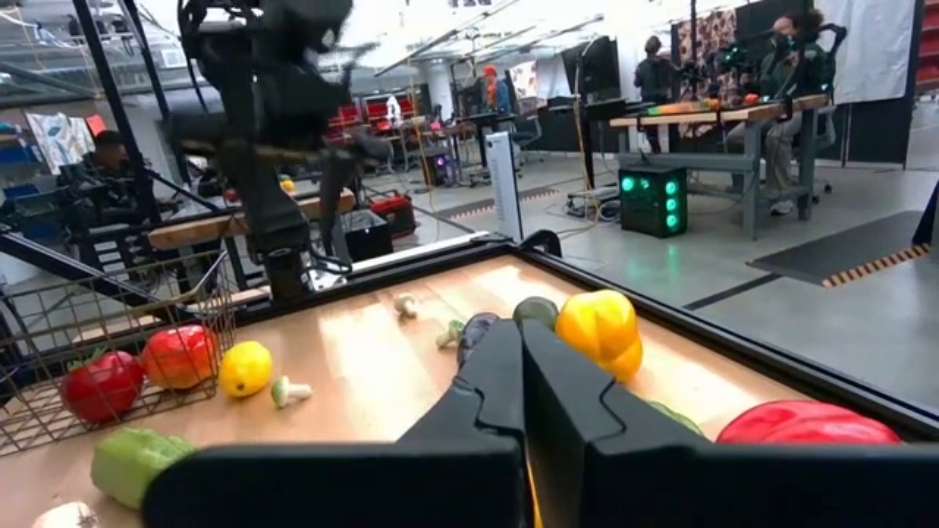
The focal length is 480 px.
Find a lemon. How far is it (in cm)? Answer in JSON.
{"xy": [245, 361], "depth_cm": 50.0}
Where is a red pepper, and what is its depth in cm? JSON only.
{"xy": [781, 423], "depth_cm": 26.5}
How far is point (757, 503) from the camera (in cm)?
3.6
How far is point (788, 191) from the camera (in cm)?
341.8
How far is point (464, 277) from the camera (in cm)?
78.9
